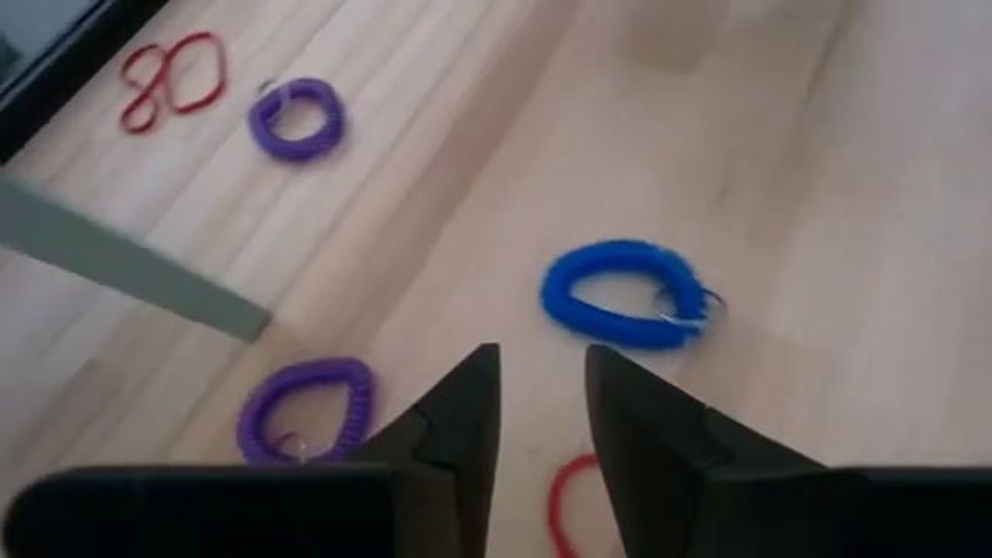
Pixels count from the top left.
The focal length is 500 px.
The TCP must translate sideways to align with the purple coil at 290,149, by 0.11 metres to the left.
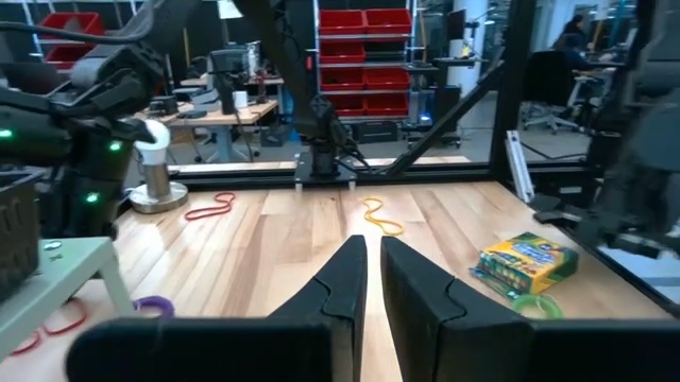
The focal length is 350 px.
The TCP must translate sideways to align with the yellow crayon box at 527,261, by 0.21 metres to the right.
